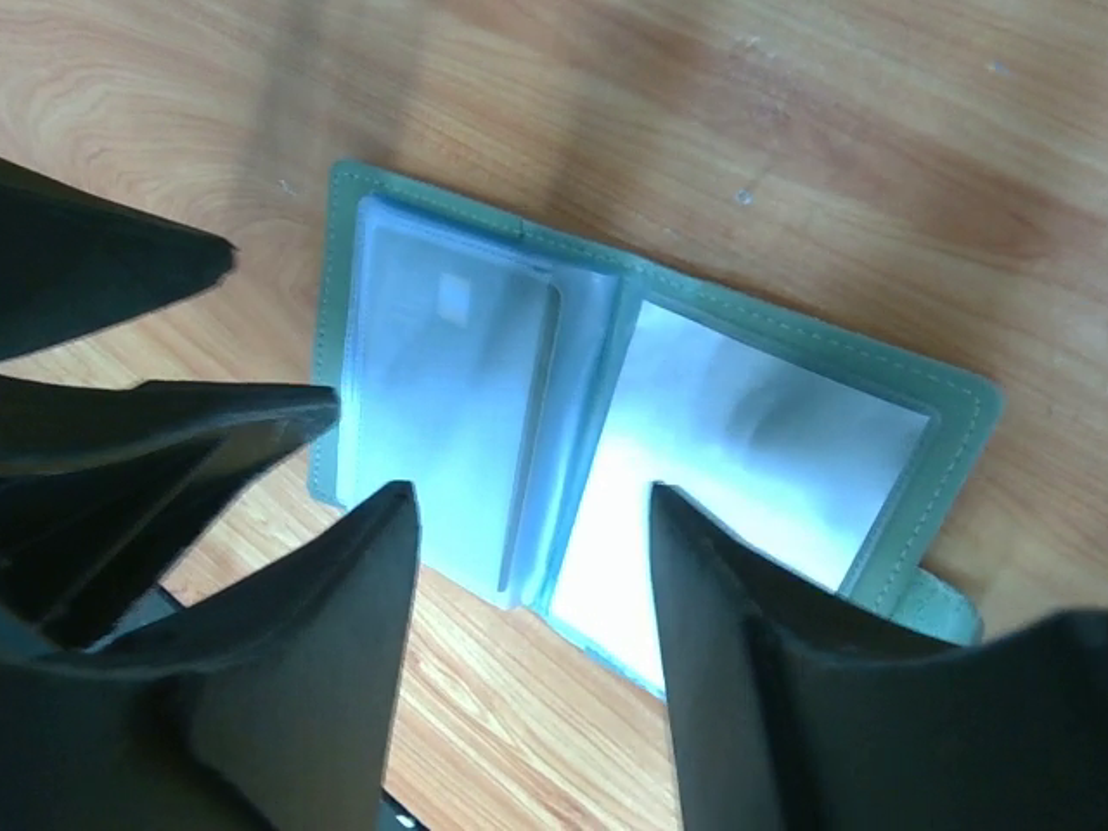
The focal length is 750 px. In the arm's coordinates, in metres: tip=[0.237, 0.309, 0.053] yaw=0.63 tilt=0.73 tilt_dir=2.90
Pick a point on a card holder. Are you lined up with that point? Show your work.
Card holder: at (556, 376)
Where the gripper would land, going straight down: (571, 450)
Error right in the image ≈ -0.003 m
Error up in the image ≈ 0.018 m
Image right, in the arm's axes = (cos(yaw), sin(yaw)) = (cos(0.63), sin(0.63)) = (0.808, 0.589)
Image up, in the arm's axes = (-sin(yaw), cos(yaw)) = (-0.589, 0.808)
Move = error right * image right + error up * image up = -0.003 * (0.808, 0.589) + 0.018 * (-0.589, 0.808) = (-0.013, 0.013) m
New position = tip + move = (0.237, 0.309) + (-0.013, 0.013) = (0.224, 0.322) m
Length of the move = sqrt((-0.013)^2 + 0.013^2) = 0.018 m
Lined up (within 0.02 m)? 0.018 < 0.02, so yes
